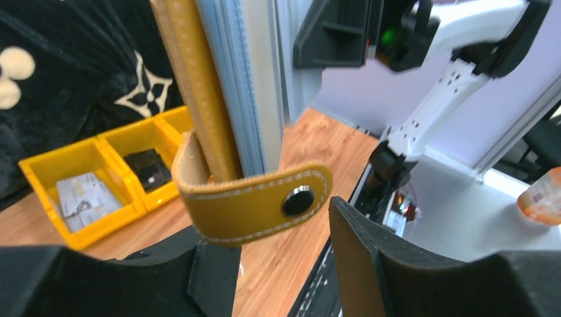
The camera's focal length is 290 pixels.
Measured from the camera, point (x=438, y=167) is 82 cm away.
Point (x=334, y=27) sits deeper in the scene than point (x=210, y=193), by 11 cm.
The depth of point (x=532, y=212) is 72 cm.
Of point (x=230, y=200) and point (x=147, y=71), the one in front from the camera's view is point (x=230, y=200).
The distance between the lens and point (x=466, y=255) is 61 cm.
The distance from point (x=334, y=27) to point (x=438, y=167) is 77 cm.
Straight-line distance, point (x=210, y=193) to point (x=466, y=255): 72 cm.
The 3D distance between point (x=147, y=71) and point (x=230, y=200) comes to 64 cm.
